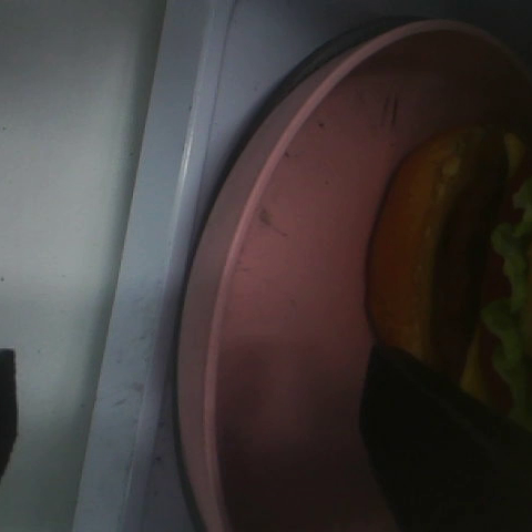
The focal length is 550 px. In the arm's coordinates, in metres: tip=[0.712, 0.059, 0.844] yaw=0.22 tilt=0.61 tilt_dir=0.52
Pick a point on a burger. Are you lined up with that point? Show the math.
Burger: pixel (454, 296)
Going straight down, the gripper lands at: (37, 290)
Error right in the image ≈ 0.111 m
Error up in the image ≈ 0.002 m
Image right, in the arm's axes = (cos(yaw), sin(yaw)) = (cos(0.22), sin(0.22)) = (0.976, 0.218)
Image up, in the arm's axes = (-sin(yaw), cos(yaw)) = (-0.218, 0.976)
Move = error right × image right + error up × image up = 0.111 × (0.976, 0.218) + 0.002 × (-0.218, 0.976) = (0.108, 0.026) m
Goal = tip + move = (0.712, 0.059) + (0.108, 0.026) = (0.820, 0.085) m
Distance to move = √(0.108² + 0.026²) = 0.111 m
Lined up (within 0.02 m)? 0.111 ≥ 0.02, so no
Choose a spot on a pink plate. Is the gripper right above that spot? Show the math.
Pink plate: pixel (275, 331)
Going straight down, the gripper lands at: (37, 290)
Error right in the image ≈ 0.063 m
Error up in the image ≈ -0.012 m
Image right, in the arm's axes = (cos(yaw), sin(yaw)) = (cos(0.22), sin(0.22)) = (0.976, 0.218)
Image up, in the arm's axes = (-sin(yaw), cos(yaw)) = (-0.218, 0.976)
Move = error right × image right + error up × image up = 0.063 × (0.976, 0.218) + (-0.012) × (-0.218, 0.976) = (0.064, 0.002) m
Goal = tip + move = (0.712, 0.059) + (0.064, 0.002) = (0.776, 0.061) m
Distance to move = √(0.064² + 0.002²) = 0.064 m
Lined up (within 0.02 m)? 0.064 ≥ 0.02, so no
